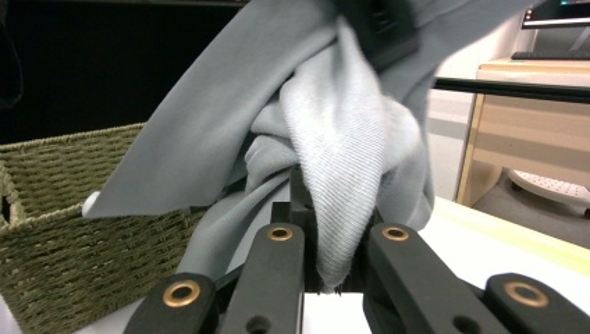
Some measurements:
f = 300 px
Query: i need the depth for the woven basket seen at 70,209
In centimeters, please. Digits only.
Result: 24.8
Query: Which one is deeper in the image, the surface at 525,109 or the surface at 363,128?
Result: surface at 525,109
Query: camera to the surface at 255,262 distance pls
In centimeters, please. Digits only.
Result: 6.2
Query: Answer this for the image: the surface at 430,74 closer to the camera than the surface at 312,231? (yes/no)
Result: No
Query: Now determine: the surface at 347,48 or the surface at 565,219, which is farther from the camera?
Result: surface at 565,219
